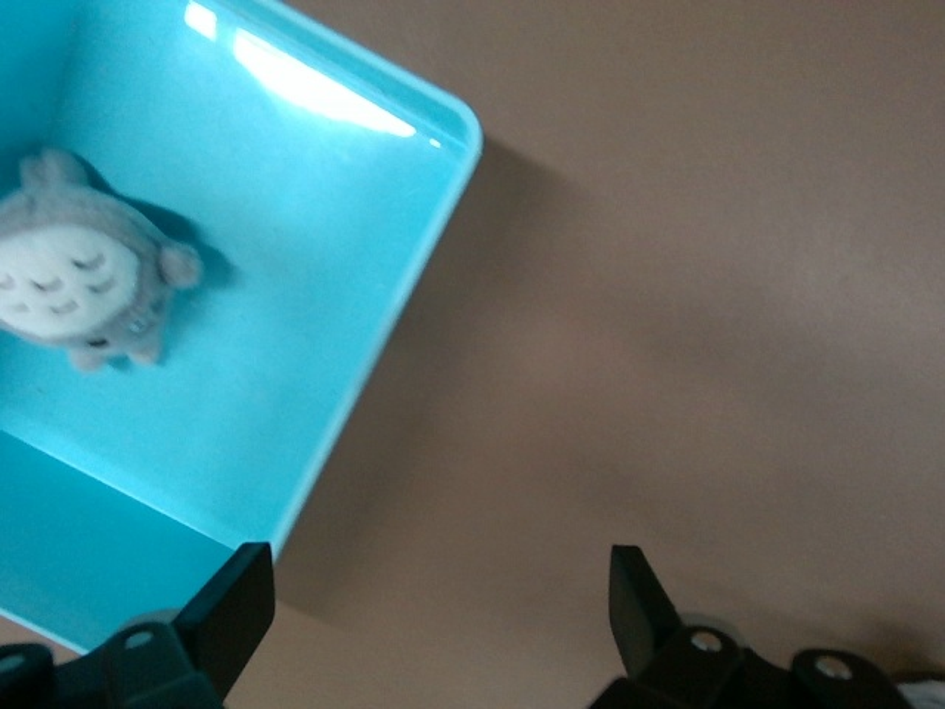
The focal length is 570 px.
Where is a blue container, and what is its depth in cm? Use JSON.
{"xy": [294, 222], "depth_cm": 31.7}
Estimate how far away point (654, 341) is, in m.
0.320
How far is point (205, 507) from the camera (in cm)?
37.7
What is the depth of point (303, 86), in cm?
29.6
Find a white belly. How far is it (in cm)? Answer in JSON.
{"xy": [80, 282], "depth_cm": 27.7}
